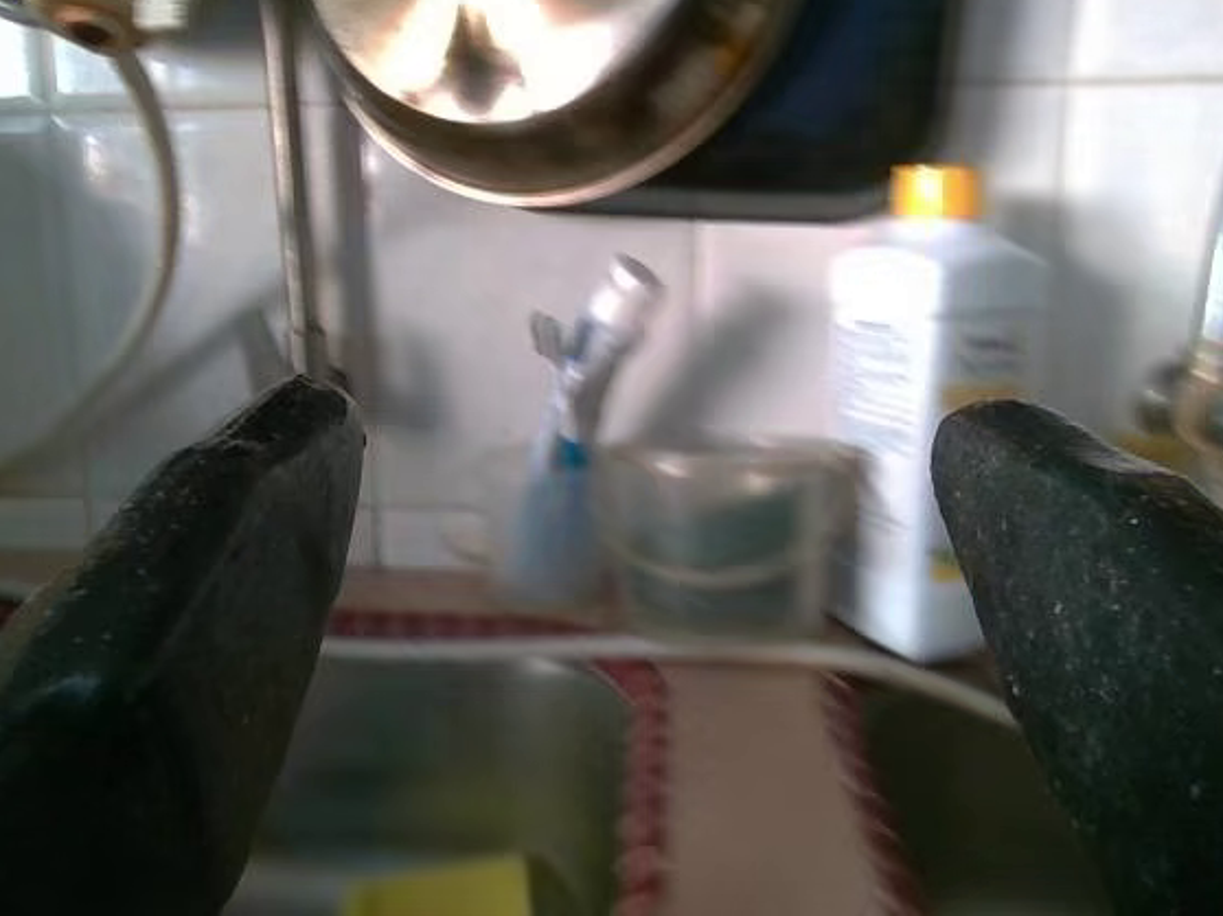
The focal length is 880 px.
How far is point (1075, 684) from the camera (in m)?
0.076
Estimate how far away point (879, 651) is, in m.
0.405
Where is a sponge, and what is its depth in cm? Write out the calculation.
Pixel: (489, 884)
Edges: (358, 885), (529, 885)
Size in the image = 529 - 358 = 171 px
True size ≈ 8.8 cm
Depth = focal length * true size / size in the image = 880 * 8.8 / 171 = 45.3 cm
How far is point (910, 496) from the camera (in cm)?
39.1
